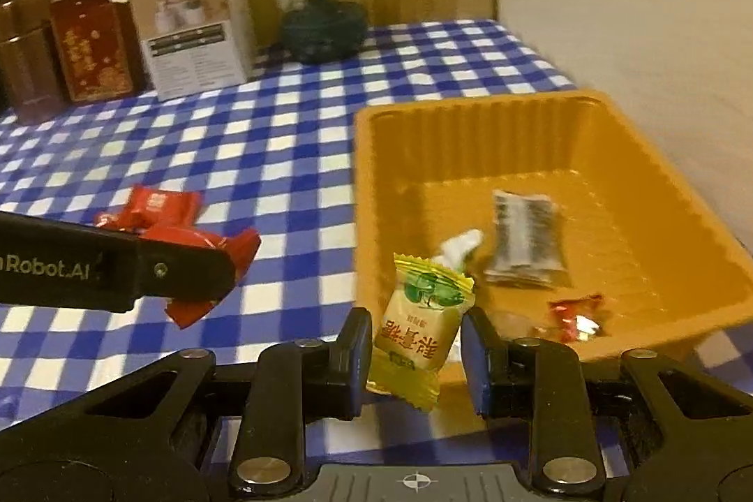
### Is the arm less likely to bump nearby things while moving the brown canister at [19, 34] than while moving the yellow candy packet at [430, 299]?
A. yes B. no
B. no

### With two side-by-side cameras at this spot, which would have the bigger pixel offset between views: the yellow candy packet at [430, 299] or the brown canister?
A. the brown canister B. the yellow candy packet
B. the yellow candy packet

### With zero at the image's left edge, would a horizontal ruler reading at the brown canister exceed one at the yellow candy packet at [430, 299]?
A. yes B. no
B. no

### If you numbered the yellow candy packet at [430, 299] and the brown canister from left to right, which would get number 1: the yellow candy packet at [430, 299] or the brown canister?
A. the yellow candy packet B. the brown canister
B. the brown canister

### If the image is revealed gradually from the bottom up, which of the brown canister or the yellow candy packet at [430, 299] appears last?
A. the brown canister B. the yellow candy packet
A. the brown canister

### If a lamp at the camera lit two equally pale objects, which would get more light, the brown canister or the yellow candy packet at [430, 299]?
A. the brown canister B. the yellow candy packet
B. the yellow candy packet

